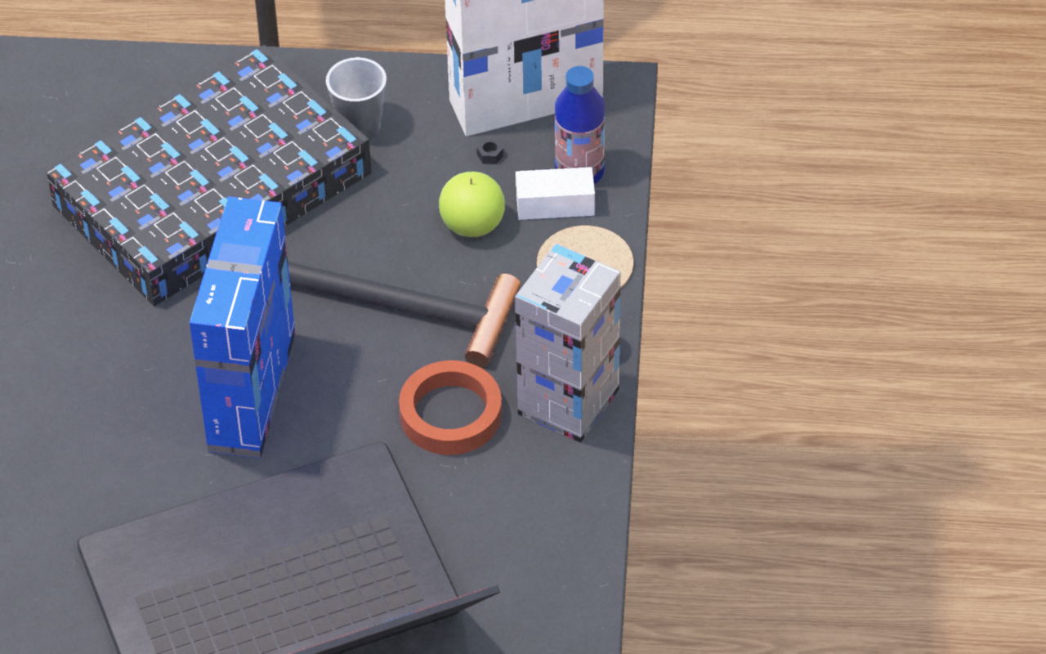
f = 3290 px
> Please report the distance between the lens and the nut located at x=489, y=146. Answer in a sentence.
That's 3.63 m.
> From where this photo was taken, how far away is the box located at x=243, y=327? Tell me briefly.
Maybe 3.21 m.
> Is the spot at pixel x=641, y=441 less than 2 m away from where the picture was taken?
nope
> How long would a straight line from the box located at x=243, y=327 to the nut located at x=489, y=146 be? Answer in a sentence.
I get 0.53 m.
